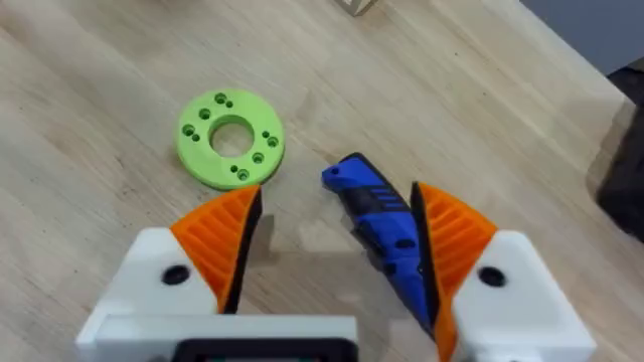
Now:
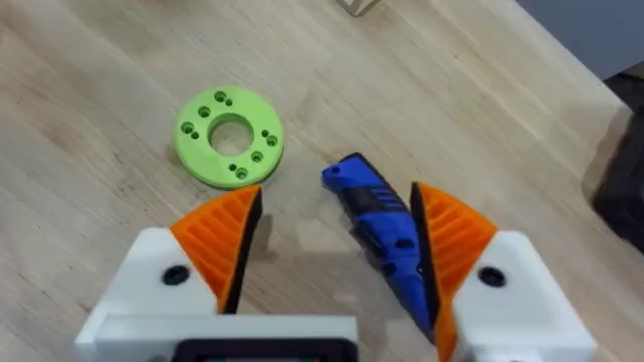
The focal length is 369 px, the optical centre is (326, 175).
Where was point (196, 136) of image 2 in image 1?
[197, 138]
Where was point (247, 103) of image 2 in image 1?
[247, 104]
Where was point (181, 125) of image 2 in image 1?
[182, 127]
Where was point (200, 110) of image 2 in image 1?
[201, 112]
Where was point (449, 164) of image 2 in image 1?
[451, 162]
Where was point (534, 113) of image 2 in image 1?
[537, 109]
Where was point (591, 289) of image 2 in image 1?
[596, 285]
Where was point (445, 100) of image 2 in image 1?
[446, 97]
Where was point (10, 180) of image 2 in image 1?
[14, 185]
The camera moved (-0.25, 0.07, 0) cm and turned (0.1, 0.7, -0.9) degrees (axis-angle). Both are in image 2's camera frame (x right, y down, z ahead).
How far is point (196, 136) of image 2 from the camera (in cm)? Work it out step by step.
Match in image 1: (197, 138)
Lens distortion: small
Corrected for the turn = (197, 138) rotated by (-0.1, -0.7, 0.9) degrees = (193, 136)
Shift in x = 193 - 196 = -3 px, too small to triangulate
Depth by eye ≈ 30.8 cm
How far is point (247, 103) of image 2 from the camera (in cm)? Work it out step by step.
Match in image 1: (247, 104)
Lens distortion: small
Corrected for the turn = (247, 104) rotated by (-0.1, -0.7, 0.9) degrees = (243, 103)
Shift in x = 243 - 247 = -4 px, too small to triangulate
Depth by eye ≈ 31.7 cm
